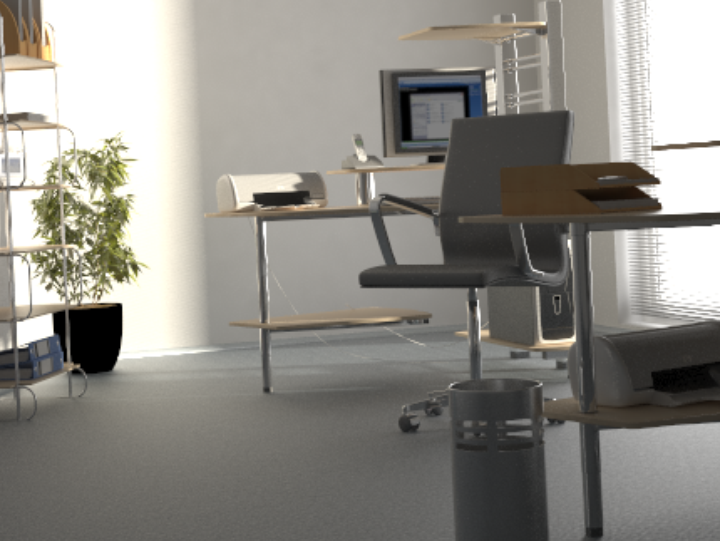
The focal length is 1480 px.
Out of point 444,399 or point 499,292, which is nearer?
point 444,399

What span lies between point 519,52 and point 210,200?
1.95 metres

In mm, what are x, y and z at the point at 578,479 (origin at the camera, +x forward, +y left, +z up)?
(4048, -589, -562)

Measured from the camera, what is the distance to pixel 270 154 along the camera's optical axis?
780cm

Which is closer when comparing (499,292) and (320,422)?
(320,422)

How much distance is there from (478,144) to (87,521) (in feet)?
6.98

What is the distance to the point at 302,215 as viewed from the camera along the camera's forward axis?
6003 mm

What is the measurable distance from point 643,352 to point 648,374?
5cm

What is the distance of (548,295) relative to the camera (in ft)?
19.7

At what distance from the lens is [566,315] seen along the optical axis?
19.8 ft

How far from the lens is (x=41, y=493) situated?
4.22 meters

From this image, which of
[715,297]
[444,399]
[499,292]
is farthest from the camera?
[715,297]

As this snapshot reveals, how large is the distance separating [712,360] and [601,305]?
4.21 m

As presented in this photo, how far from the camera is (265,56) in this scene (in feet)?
25.5

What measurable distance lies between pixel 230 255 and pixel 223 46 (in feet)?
3.59

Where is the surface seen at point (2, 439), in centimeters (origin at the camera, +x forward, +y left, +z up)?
(519, 124, -58)

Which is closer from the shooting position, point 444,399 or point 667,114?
point 444,399

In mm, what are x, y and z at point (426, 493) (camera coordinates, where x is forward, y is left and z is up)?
(3969, -175, -586)

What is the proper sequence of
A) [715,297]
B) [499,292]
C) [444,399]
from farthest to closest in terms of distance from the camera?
[715,297]
[499,292]
[444,399]

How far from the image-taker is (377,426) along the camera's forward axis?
5089 millimetres

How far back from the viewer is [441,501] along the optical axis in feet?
12.7

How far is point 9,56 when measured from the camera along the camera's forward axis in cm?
556

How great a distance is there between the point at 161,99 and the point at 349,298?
1.46 meters
